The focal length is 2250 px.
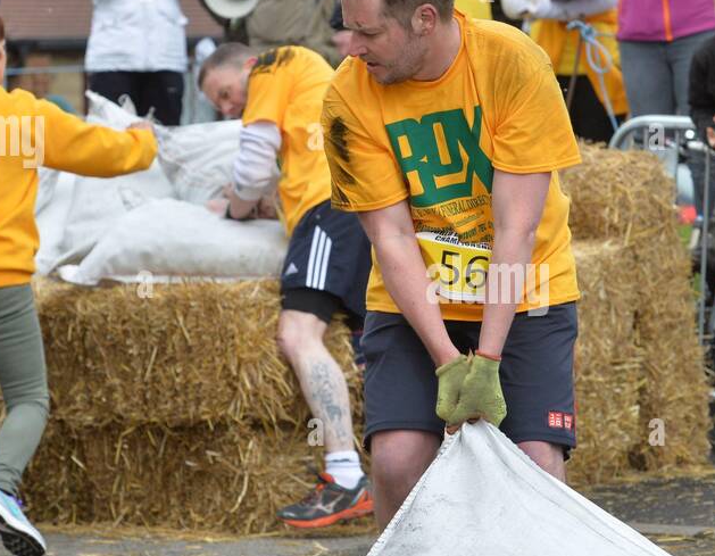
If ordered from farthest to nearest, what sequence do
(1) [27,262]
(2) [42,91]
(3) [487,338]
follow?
(2) [42,91] → (1) [27,262] → (3) [487,338]

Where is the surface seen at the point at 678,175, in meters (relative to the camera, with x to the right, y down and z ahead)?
(1.59, -0.51, 11.12)

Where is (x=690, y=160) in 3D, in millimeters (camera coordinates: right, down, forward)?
(1690, -596, 11348)

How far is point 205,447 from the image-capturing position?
31.0ft

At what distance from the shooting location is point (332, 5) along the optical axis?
1265 centimetres

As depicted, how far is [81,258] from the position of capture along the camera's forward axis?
32.8ft

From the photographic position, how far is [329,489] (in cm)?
920

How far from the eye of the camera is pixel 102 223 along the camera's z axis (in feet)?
33.3

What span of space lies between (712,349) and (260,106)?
305cm

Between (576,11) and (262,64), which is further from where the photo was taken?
(576,11)

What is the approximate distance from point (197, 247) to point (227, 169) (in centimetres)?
75

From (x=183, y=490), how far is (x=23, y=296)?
1.26m

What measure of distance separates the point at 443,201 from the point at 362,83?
367mm

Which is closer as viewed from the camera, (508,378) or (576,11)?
(508,378)

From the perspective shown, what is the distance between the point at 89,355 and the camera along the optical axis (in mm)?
9545

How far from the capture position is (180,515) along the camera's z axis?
31.2ft

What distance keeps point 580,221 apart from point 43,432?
276 cm

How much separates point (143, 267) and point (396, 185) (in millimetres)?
3990

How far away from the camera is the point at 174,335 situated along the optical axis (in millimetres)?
9377

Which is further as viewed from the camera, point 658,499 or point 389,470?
point 658,499

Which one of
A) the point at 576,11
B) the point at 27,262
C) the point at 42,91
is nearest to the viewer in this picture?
the point at 27,262

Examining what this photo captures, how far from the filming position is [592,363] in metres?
10.0

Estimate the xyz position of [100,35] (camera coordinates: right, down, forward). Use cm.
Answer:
(-163, -154, 1448)
